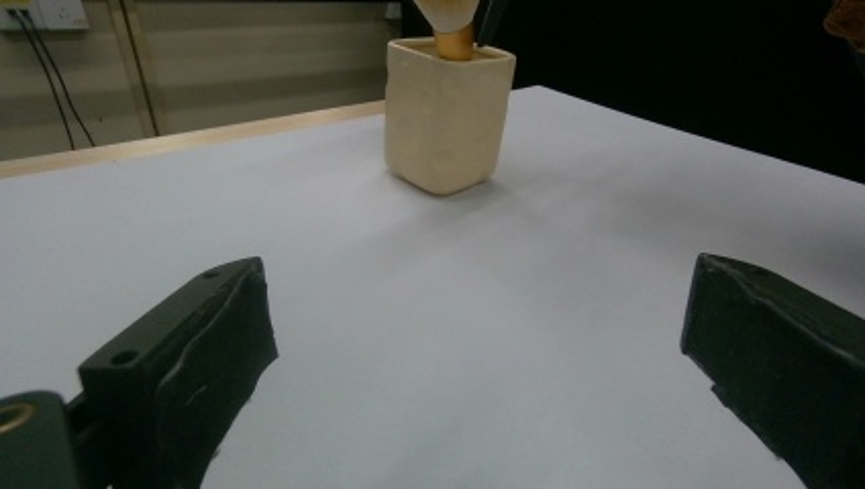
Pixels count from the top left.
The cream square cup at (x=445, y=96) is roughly 9.6 cm across.
